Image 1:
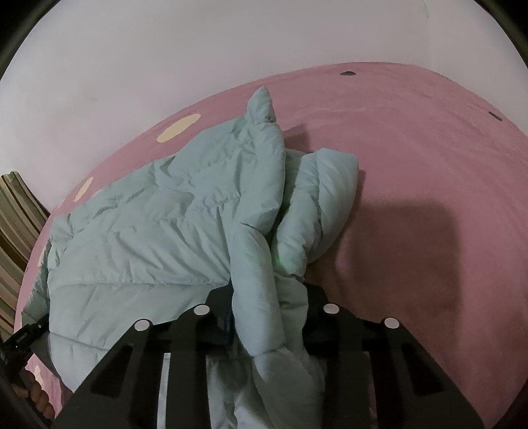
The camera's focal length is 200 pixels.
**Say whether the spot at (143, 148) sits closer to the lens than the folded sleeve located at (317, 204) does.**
No.

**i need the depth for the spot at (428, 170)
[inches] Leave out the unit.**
4.5

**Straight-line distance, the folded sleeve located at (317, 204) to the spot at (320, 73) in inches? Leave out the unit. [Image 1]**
14.4

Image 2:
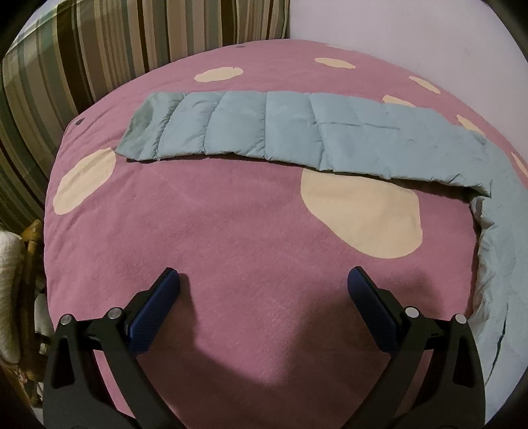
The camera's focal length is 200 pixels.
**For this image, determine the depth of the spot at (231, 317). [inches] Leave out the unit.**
3.8

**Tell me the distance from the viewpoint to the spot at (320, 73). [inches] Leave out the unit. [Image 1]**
12.6

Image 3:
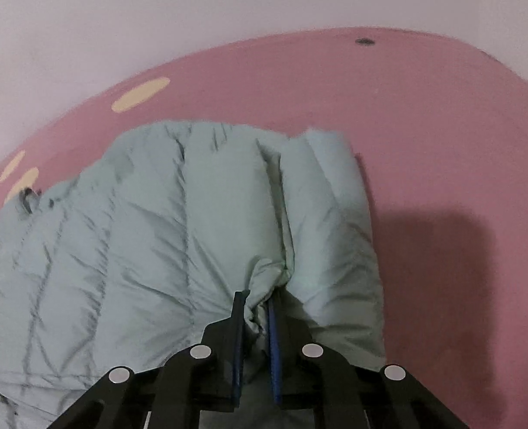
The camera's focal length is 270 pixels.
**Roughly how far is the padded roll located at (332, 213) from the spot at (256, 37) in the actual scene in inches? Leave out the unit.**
18.2

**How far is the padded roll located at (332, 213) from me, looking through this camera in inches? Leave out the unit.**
5.0

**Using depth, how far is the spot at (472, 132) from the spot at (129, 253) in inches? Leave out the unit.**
10.9

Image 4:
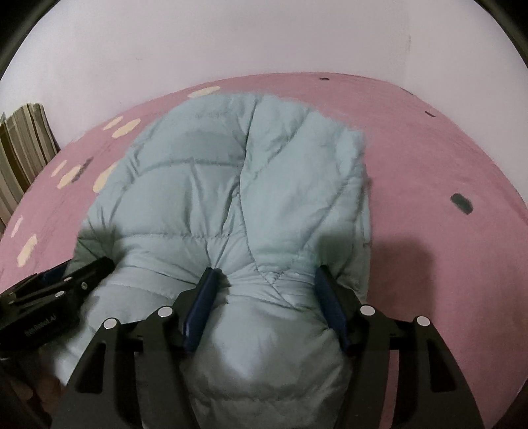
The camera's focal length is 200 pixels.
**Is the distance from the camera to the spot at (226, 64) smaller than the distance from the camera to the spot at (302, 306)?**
No.

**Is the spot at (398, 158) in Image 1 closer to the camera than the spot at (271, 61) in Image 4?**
Yes.

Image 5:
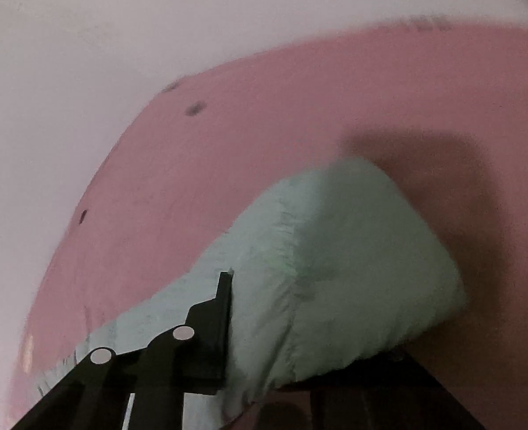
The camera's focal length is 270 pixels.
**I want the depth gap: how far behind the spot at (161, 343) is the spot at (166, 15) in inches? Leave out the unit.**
13.1

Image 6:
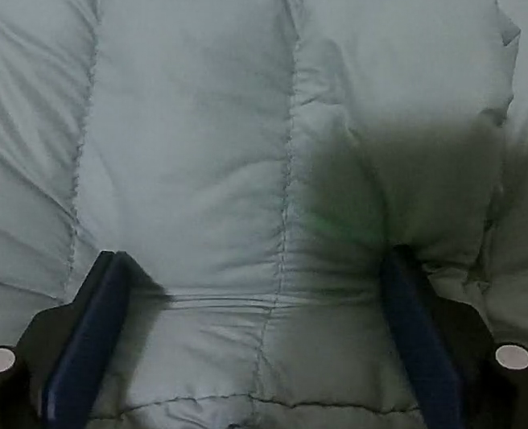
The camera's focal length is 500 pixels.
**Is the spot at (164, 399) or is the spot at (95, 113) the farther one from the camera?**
spot at (95, 113)

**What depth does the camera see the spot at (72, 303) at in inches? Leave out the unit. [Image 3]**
4.9

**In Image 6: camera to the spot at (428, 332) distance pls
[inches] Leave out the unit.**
3.3

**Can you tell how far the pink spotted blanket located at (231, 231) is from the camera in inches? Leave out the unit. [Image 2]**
4.9

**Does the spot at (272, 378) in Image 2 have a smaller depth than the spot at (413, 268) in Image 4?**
Yes.

